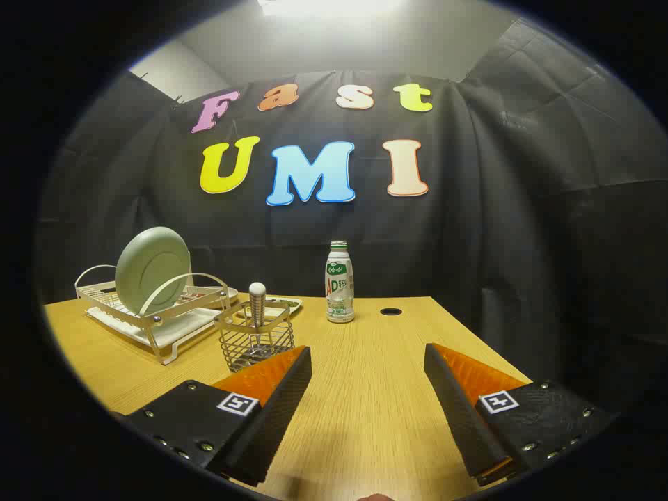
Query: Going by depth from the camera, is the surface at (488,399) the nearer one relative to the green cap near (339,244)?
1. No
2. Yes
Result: 2
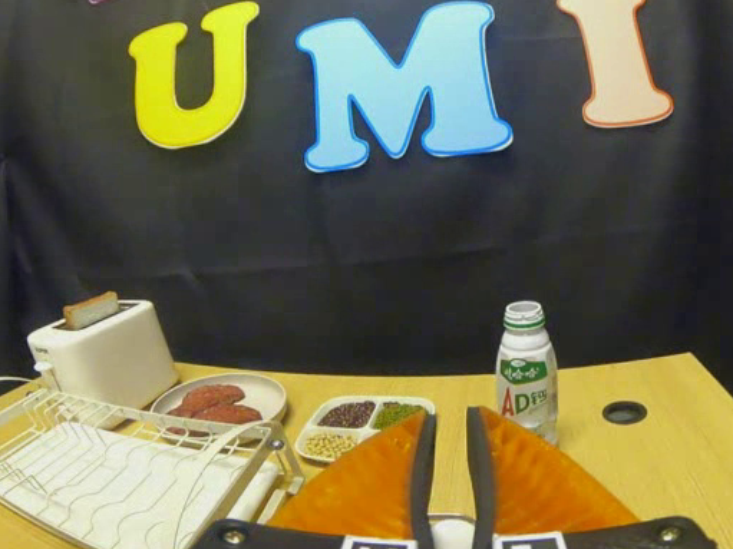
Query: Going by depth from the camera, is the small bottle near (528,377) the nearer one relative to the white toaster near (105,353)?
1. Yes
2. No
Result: 1
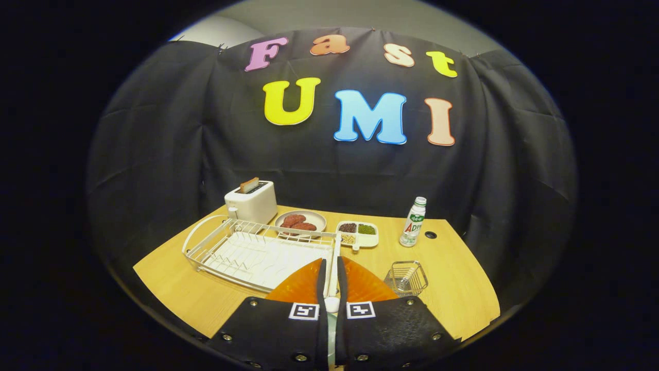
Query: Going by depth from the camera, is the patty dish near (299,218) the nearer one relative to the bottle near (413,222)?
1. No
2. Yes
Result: 1
